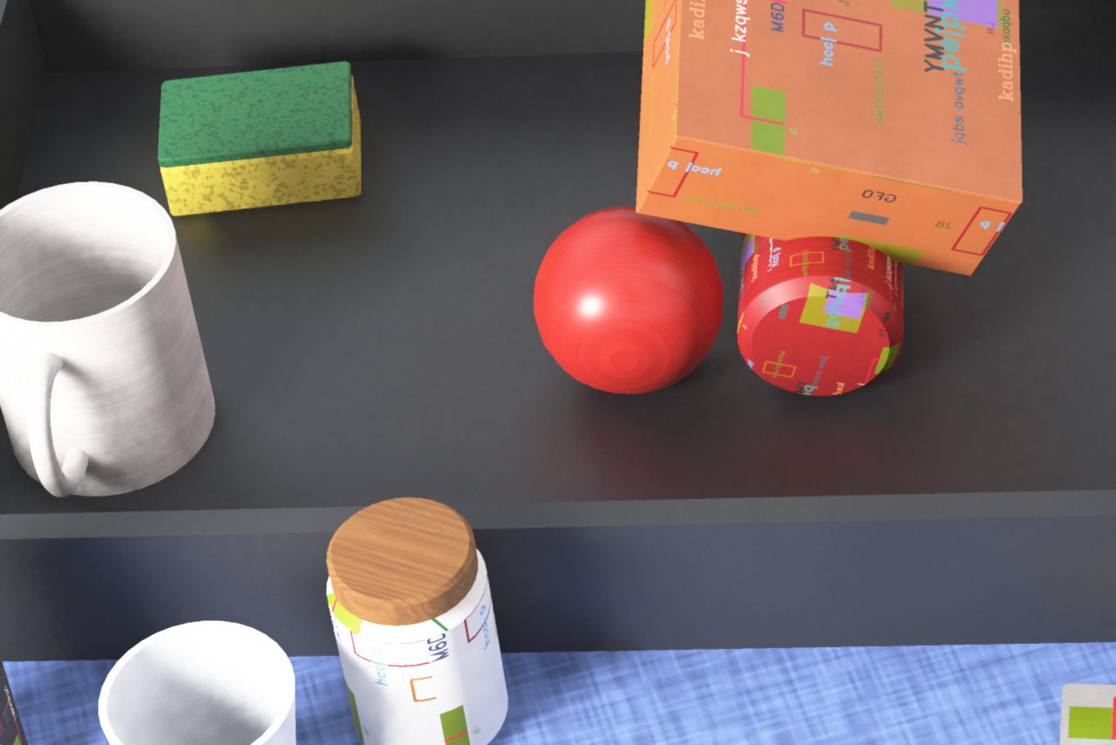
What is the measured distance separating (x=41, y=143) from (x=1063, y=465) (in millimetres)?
539

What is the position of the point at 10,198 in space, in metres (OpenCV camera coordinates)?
(-0.261, -0.083, 1.746)

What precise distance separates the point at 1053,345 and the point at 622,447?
0.20 m

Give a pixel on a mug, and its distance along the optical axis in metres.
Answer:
[106,367], 1.555 metres

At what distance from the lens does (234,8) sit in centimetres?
178.7

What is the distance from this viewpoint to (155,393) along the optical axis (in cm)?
157.8

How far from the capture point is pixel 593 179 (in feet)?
5.66

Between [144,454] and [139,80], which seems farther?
[139,80]

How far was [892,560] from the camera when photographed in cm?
146.5

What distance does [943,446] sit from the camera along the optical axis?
157.6cm

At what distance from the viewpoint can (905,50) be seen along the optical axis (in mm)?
1568

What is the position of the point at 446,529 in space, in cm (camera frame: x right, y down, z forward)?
(-4.3, 6.1, 143.3)

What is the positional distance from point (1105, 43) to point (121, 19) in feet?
1.57

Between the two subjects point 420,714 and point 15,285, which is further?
point 15,285

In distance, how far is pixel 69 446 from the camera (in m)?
1.59

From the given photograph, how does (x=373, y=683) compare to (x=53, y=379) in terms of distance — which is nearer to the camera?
(x=373, y=683)

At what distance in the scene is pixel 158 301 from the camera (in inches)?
61.19

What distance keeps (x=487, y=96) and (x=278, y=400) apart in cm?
22.1
